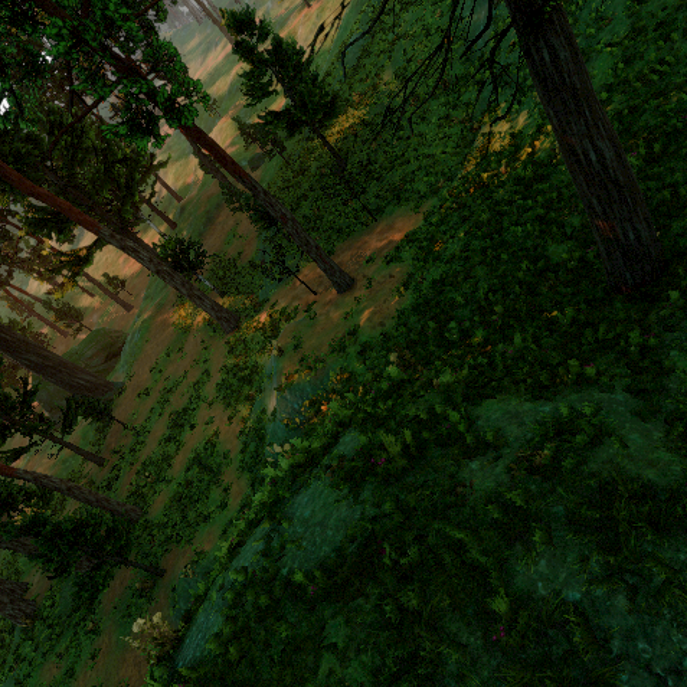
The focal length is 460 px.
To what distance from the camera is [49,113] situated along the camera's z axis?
3093 cm

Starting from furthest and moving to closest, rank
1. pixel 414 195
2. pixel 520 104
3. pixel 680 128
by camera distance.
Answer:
pixel 414 195, pixel 520 104, pixel 680 128

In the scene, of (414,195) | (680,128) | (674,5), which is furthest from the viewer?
(414,195)

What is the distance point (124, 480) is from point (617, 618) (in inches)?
1103

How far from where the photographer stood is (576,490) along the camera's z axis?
15.1 ft

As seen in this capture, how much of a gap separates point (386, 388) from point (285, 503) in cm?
380

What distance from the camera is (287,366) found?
703 inches

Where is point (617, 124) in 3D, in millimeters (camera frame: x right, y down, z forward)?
(6700, -5344, 10936)

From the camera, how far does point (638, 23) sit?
1150 centimetres

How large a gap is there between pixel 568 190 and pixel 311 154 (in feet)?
70.6

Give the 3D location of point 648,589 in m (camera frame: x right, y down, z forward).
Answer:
(2.43, 1.96, 3.49)

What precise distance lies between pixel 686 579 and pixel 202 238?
138 ft

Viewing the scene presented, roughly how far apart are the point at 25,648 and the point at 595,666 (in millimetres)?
27584

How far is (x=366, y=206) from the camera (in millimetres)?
22978

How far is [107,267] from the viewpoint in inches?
2617

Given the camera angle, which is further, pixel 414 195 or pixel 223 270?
pixel 223 270

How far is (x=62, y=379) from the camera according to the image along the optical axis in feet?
105

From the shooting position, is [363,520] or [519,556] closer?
[519,556]

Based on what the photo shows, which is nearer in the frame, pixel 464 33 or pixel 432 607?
pixel 432 607

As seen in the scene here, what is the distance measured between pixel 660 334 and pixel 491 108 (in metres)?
12.9

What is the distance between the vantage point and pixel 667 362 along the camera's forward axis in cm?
622

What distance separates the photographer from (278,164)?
37.3 meters

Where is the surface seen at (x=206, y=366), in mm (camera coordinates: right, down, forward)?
(-8333, 1436, 28910)
